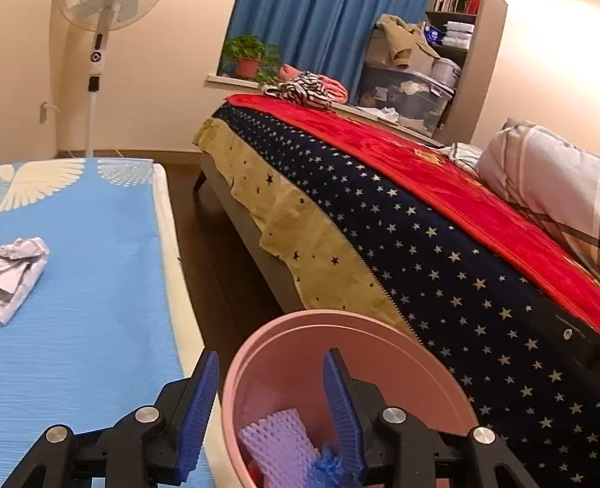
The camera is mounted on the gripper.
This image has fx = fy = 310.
Which is the more faraway one, the blue table near (x=19, y=404) or the point at (x=390, y=221)?
point at (x=390, y=221)

Is the separation between the crumpled paper near (x=6, y=277) and the camera under 5.5 inches? (yes/no)
no

At what distance from the camera does the point at (x=367, y=100) appear (inches)? Round it.
93

What's the z-distance of the point at (x=197, y=23) from the camera (inches)? Round it.
46

depth from camera for the point at (x=374, y=210)
In inches, please. Round it.
16

